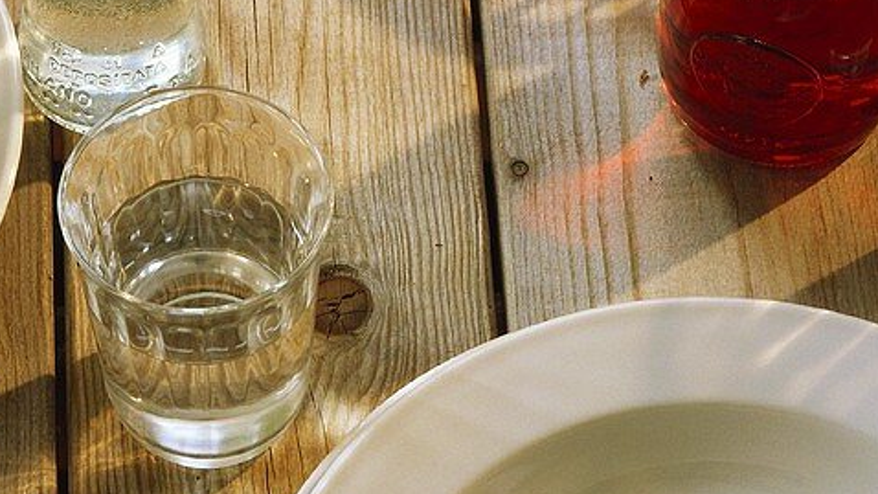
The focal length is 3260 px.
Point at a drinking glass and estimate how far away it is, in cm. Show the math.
Pixel: (199, 265)
Opposite edges: (186, 87), (210, 467)
Apparent size = sqrt((210 - 186)**2 + (467 - 87)**2) = 381 px
Real size ~ 11.7 cm
Depth = focal length * real size / apparent size = 3260 * 11.7 / 381 = 100.1 cm
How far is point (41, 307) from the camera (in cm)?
105.1
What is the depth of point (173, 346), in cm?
97.0
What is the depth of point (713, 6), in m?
1.027
